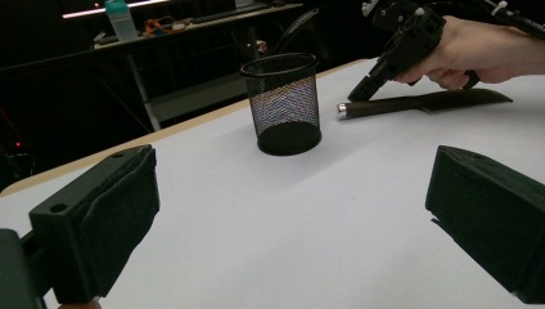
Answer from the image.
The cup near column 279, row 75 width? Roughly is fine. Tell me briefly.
Maybe 3 inches.
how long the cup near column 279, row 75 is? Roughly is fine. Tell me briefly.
close to 5 inches
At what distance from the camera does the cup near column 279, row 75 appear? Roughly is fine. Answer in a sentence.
It's about 11 inches away.
